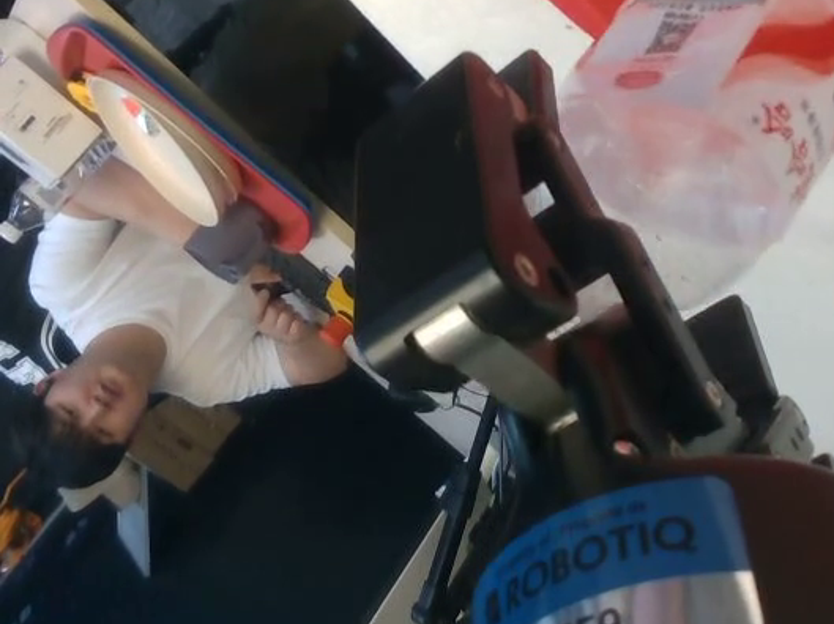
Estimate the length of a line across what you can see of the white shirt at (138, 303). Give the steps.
Physical span ≈ 53.0 cm
Edges: (36, 249), (289, 383)
Apparent span = √((289 - 36)² + (383 - 249)²) = 286 px
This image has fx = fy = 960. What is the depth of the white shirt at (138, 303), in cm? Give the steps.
Depth = focal length × physical span / apparent span = 960 × 53.0 / 286 = 177.9 cm
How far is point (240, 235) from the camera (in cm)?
129.3
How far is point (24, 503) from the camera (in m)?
2.930
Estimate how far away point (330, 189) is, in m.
1.322
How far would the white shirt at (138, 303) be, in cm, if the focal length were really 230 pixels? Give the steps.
Depth = focal length × physical span / apparent span = 230 × 53.0 / 286 = 42.6 cm
